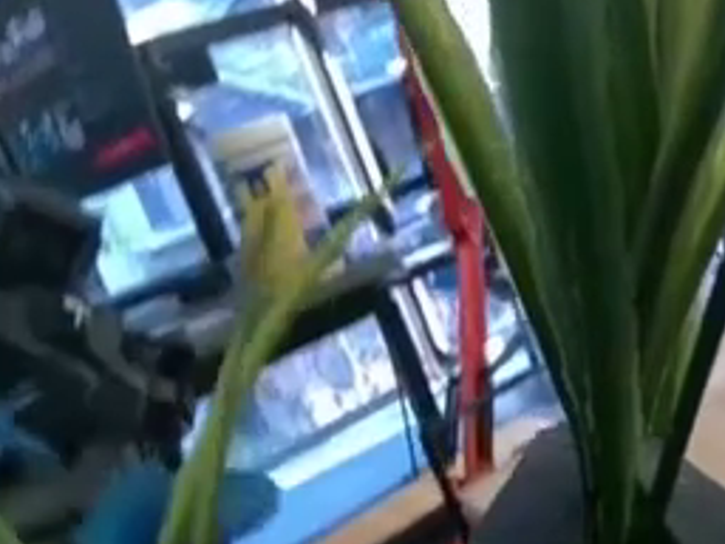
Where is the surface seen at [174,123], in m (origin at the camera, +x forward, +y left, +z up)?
(1.105, 0.206, 0.168)

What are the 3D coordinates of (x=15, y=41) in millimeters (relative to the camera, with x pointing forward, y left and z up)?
(1164, 394, 267)

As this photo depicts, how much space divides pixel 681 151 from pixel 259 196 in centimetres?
103.6

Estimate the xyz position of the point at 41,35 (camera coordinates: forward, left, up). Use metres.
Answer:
(1.122, 0.353, 0.265)

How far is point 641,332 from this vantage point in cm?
8.5

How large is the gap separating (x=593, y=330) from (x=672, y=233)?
0.46 inches

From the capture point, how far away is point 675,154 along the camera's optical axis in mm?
81

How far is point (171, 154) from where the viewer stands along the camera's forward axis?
112.5cm

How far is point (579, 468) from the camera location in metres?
0.090

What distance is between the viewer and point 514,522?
0.080 metres

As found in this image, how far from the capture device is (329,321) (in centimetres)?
113.4

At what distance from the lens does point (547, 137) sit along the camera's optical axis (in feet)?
0.253

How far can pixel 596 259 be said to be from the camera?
0.262 ft

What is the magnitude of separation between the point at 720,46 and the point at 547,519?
0.045m

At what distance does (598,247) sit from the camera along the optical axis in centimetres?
7.9
